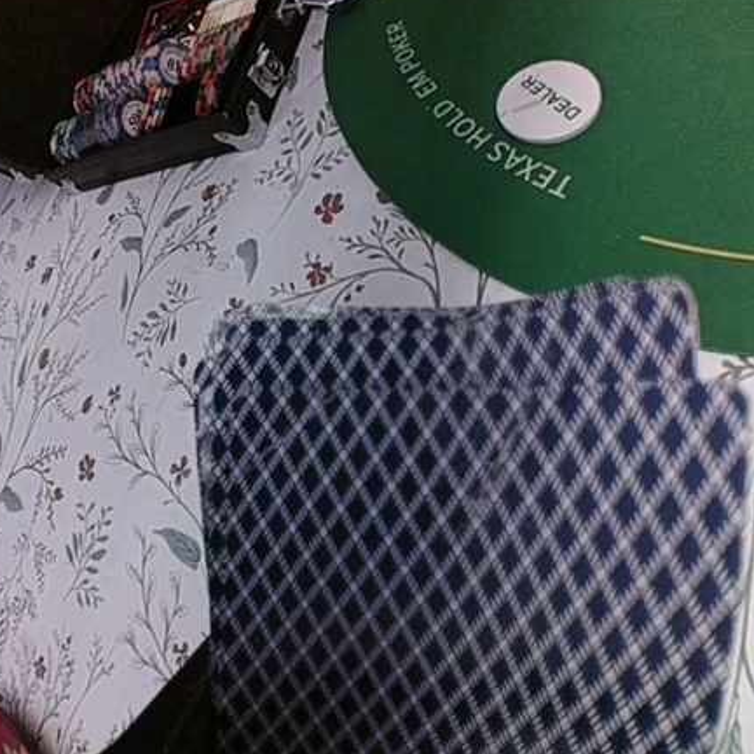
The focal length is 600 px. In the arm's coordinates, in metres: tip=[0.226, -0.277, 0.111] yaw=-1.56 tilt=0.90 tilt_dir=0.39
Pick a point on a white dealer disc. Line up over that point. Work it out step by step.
White dealer disc: at (550, 103)
Going straight down, the gripper lands at: (390, 660)
Gap right in the picture ~ 0.032 m
Gap up in the picture ~ 0.204 m
Picture right, in the arm's axes = (cos(yaw), sin(yaw)) = (cos(-1.56), sin(-1.56)) = (0.011, -1.000)
Picture up, in the arm's axes = (-sin(yaw), cos(yaw)) = (1.000, 0.011)
Move = gap right * picture right + gap up * picture up = 0.032 * (0.011, -1.000) + 0.204 * (1.000, 0.011) = (0.204, -0.030) m
Goal = tip + move = (0.226, -0.277) + (0.204, -0.030) = (0.430, -0.307) m
Distance to move = sqrt(0.204**2 + (-0.030)**2) = 0.206 m
Lined up already (within 0.02 m)? 0.206 >= 0.02, so no
